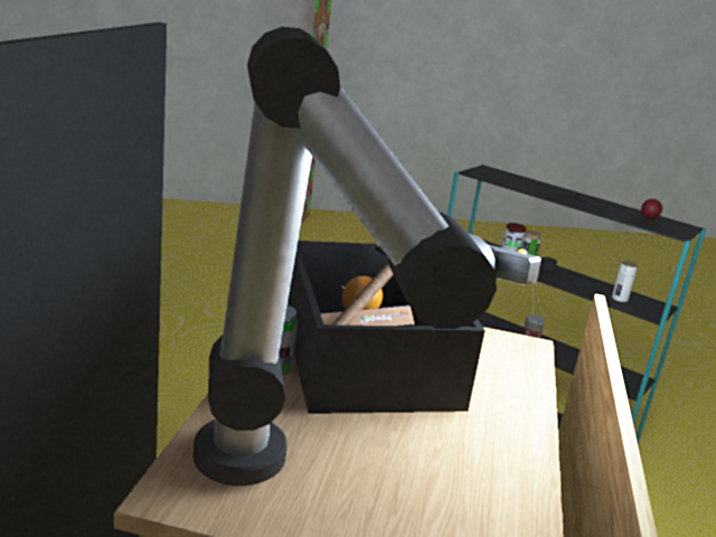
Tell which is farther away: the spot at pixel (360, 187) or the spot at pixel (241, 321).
the spot at pixel (241, 321)

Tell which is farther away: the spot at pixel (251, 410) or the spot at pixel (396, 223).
the spot at pixel (251, 410)

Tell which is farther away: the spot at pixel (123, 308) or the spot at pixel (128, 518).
the spot at pixel (123, 308)

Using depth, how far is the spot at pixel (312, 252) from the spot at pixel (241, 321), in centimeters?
58 cm

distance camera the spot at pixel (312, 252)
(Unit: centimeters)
163 cm

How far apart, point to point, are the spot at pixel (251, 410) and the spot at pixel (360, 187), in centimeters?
38 cm

